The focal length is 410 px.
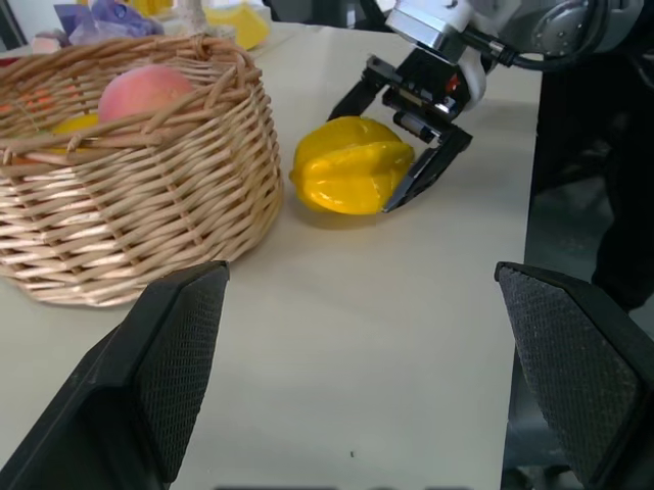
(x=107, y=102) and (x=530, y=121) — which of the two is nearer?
(x=107, y=102)

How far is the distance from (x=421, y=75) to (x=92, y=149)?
0.737 ft

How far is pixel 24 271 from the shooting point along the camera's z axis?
0.218m

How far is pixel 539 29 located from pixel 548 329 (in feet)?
0.901

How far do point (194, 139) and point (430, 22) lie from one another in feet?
0.515

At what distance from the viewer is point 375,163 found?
0.865 ft

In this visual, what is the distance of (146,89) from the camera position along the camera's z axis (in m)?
0.260

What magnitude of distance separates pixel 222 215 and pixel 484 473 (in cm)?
18.5

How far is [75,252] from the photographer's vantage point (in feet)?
0.688

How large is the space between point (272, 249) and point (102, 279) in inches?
4.04

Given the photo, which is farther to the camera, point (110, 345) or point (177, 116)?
point (177, 116)

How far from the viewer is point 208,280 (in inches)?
3.51

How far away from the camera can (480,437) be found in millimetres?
176

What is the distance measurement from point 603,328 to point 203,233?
0.204m

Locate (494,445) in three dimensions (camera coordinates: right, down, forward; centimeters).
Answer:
(7.2, 8.6, 17.3)

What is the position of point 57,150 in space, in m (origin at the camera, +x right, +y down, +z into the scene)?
(-0.122, -0.044, 0.182)

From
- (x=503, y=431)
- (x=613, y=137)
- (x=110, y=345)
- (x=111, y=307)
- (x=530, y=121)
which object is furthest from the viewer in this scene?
(x=613, y=137)

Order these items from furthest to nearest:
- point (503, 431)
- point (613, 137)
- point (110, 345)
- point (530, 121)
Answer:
point (613, 137) > point (530, 121) > point (503, 431) > point (110, 345)

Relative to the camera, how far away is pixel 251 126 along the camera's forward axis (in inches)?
9.48

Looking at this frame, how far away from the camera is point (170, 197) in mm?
209

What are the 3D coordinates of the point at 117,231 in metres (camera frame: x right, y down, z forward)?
(-0.108, -0.008, 0.206)

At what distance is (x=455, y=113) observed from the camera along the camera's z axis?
29.2 cm
